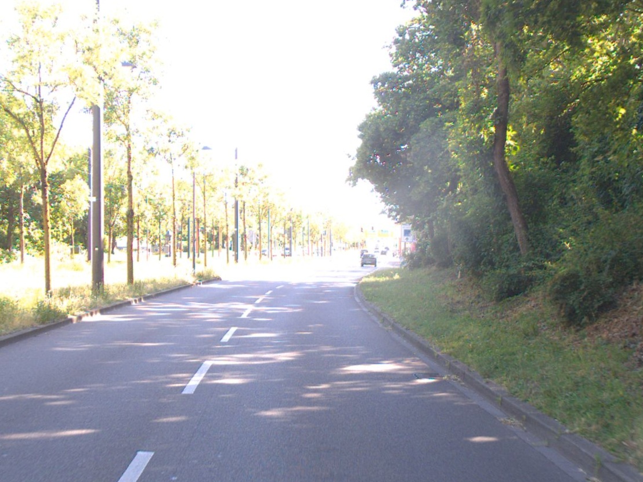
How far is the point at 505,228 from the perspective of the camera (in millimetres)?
20293

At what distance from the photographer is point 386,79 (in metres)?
39.2

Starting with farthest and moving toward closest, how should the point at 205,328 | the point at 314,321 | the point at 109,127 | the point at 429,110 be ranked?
the point at 429,110
the point at 109,127
the point at 314,321
the point at 205,328

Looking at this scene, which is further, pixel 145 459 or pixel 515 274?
pixel 515 274

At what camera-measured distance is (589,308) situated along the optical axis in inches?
517

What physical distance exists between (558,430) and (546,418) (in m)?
0.39

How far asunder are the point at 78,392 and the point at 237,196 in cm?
5006

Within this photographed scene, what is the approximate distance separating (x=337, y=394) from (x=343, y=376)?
1.50 meters

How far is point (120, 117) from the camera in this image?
30.4 meters

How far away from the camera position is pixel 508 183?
18.9 meters

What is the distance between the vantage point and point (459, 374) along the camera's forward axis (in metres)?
12.0

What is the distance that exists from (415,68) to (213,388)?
3269cm

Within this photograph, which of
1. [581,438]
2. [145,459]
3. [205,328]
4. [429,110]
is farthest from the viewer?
[429,110]

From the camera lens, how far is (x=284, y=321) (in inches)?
815

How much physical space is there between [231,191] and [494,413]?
2035 inches

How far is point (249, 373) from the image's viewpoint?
1190 cm

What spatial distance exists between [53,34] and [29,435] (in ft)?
48.5

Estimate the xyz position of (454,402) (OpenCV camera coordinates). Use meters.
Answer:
(1.40, 1.62, 9.85)

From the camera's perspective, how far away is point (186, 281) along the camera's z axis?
125 feet

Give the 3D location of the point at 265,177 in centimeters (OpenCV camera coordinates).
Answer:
(-422, -454, 7068)

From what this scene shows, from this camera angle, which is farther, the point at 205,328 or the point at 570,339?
the point at 205,328

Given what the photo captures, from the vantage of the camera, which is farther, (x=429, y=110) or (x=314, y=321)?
(x=429, y=110)

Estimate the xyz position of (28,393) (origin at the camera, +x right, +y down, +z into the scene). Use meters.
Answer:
(-3.13, 1.55, 9.90)
